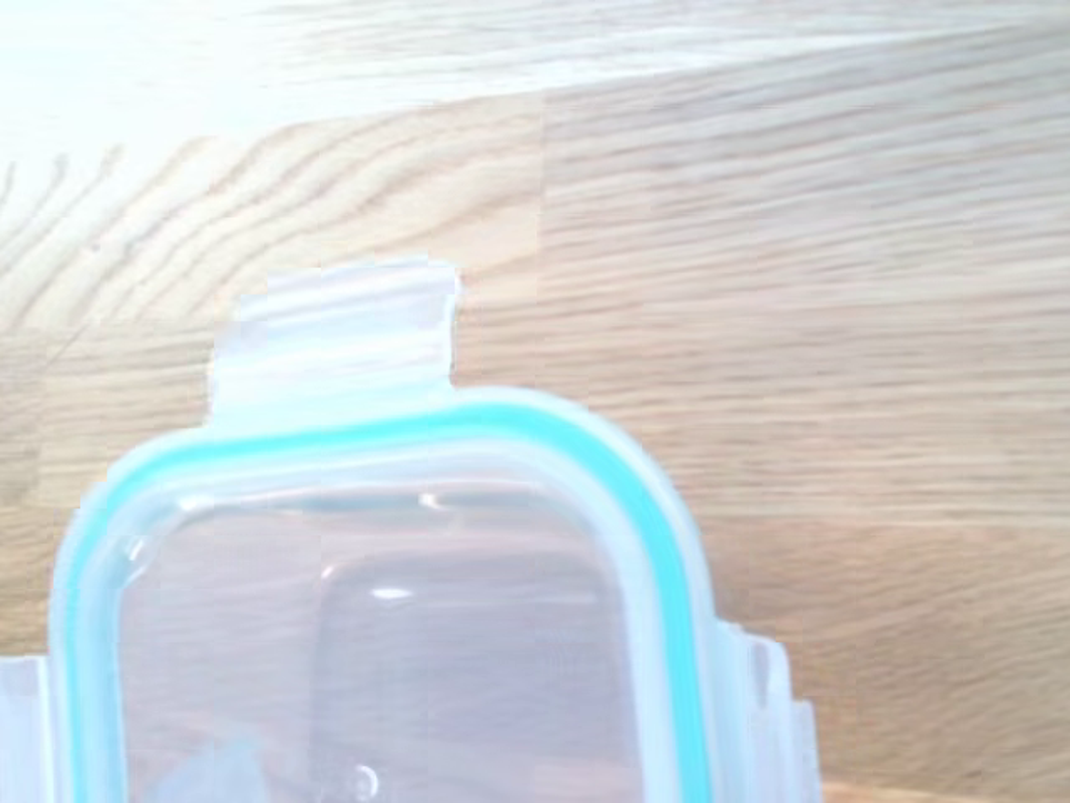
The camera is 0.22 metres above the tabletop.
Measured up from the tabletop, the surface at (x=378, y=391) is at 0.00 metres.
